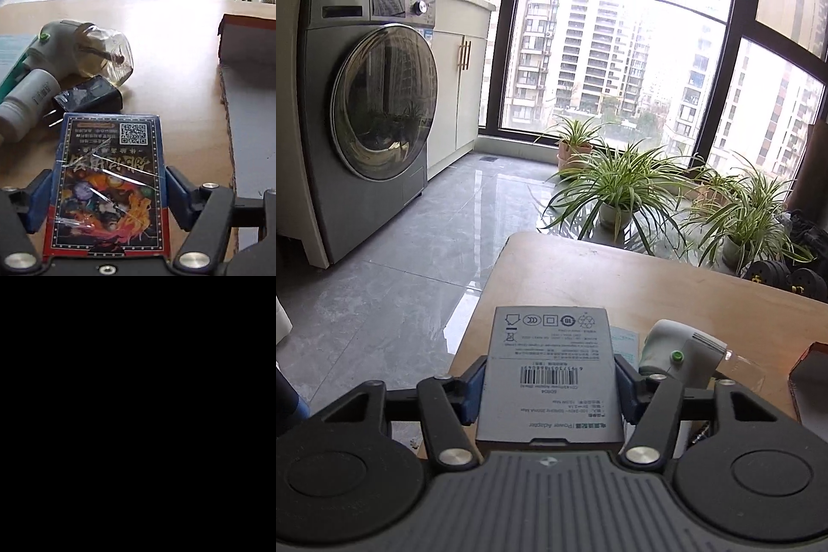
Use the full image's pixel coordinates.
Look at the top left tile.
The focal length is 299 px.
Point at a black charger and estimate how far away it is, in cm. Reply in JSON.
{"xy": [90, 97], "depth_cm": 22.3}
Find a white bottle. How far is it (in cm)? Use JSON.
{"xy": [26, 103], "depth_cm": 21.6}
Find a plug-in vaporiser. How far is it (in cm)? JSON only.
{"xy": [82, 51], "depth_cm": 24.7}
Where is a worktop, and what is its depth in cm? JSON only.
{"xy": [170, 63], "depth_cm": 28.1}
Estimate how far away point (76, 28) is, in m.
0.241
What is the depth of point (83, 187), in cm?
12.0
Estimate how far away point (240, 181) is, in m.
0.178
